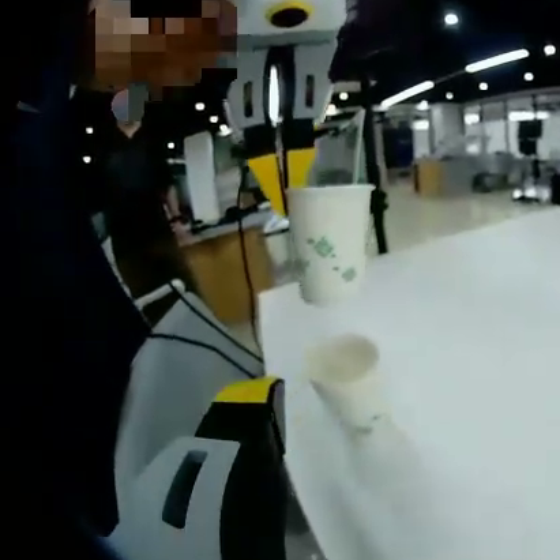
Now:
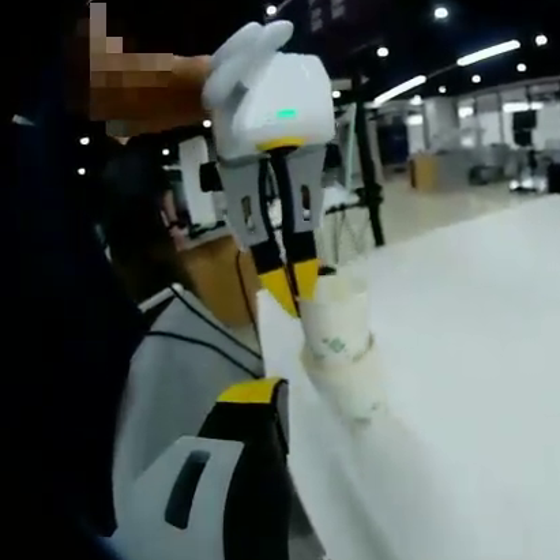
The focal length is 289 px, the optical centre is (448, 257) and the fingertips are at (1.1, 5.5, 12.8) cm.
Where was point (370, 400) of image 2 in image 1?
[372, 411]
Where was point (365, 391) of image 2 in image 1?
[367, 402]
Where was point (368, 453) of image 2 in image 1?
[369, 460]
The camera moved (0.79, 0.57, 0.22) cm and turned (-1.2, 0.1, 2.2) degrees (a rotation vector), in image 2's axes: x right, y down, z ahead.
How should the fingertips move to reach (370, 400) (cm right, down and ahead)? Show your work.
In image 1: (372, 411)
Lens distortion: too large to triangulate
Depth ≈ 24.2 cm
Right of the camera ≈ -7.4 cm
Down from the camera ≈ 13.5 cm
Offset = (right, down, depth) - fingertips = (-7.4, 13.5, 24.2) - (1.1, 5.5, 12.8) = (-8.5, 8.0, 11.4) cm
Between the fingers? no
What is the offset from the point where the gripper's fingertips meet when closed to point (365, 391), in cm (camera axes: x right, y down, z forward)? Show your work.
In image 1: (367, 402)
Lens distortion: too large to triangulate
Depth ≈ 23.5 cm
Right of the camera ≈ -7.5 cm
Down from the camera ≈ 12.2 cm
Offset = (right, down, depth) - fingertips = (-7.5, 12.2, 23.5) - (1.1, 5.5, 12.8) = (-8.6, 6.7, 10.7) cm
Between the fingers? no
